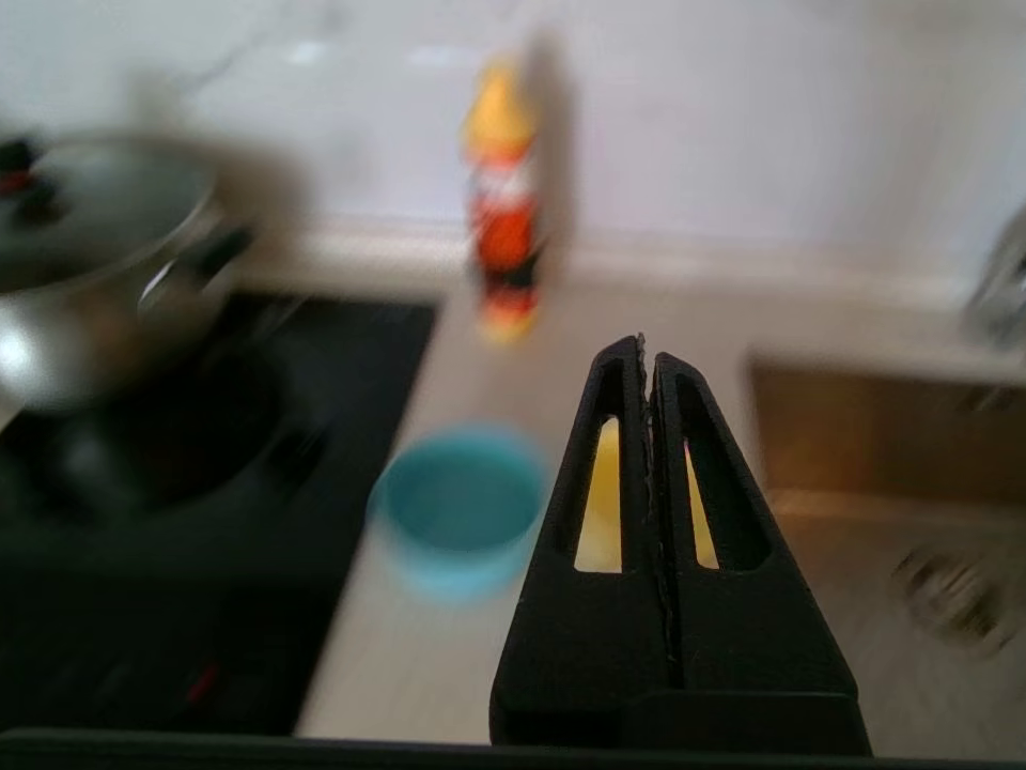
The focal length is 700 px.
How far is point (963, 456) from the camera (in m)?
0.74
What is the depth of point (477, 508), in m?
0.51
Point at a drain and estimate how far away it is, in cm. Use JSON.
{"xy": [953, 600], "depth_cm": 73.4}
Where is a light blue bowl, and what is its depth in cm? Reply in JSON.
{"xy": [460, 493], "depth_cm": 51.4}
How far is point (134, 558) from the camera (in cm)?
47.4
